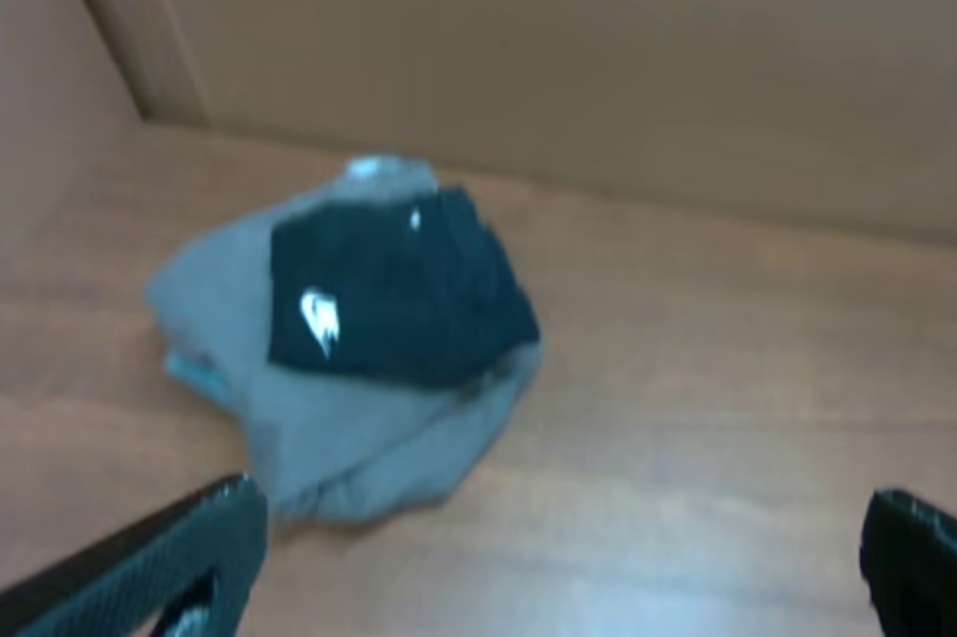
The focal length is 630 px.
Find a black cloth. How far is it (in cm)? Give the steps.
Pixel: (396, 267)
Edges: (274, 287), (519, 287)
Apparent size = 519 − 274 = 245 px
Actual size ≈ 18.6 cm
Distance = focal length × actual size / apparent size = 630 × 18.6 / 245 = 47.8 cm
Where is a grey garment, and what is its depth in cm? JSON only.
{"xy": [365, 445], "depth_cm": 45.6}
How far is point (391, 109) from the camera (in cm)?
71.4
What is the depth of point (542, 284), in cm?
67.8
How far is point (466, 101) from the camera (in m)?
0.693
